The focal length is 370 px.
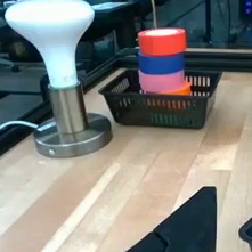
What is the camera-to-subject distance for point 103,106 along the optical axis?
627 millimetres

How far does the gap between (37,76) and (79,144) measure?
3.58m

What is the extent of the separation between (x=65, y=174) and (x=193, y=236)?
0.38 meters

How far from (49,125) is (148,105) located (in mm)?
134

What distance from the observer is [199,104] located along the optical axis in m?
0.48

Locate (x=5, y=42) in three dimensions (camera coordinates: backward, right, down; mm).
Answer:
(-4114, -1176, -836)

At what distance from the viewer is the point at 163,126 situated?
522 millimetres

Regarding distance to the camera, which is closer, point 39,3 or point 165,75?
point 39,3

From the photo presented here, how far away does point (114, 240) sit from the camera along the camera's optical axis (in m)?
0.33

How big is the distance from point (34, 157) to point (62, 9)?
0.18m

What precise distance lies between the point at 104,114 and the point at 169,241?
0.53 m

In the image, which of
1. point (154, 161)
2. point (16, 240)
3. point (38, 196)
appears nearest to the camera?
point (16, 240)

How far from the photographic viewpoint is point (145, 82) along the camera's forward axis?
1.664 ft

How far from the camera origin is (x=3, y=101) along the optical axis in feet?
11.07

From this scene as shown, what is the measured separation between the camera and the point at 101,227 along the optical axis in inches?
13.66

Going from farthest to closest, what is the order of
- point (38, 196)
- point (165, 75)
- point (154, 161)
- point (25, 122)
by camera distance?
point (25, 122) > point (165, 75) > point (154, 161) > point (38, 196)

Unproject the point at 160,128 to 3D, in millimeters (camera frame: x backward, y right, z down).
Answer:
(-521, 49, 3)

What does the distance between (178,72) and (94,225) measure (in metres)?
0.24

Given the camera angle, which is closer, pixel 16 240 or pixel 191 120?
pixel 16 240

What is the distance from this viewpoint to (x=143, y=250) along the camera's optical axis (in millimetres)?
67

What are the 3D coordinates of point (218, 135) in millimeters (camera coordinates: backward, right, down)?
(-481, 123, 12)

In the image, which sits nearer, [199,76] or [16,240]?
[16,240]

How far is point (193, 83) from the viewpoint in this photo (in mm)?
573
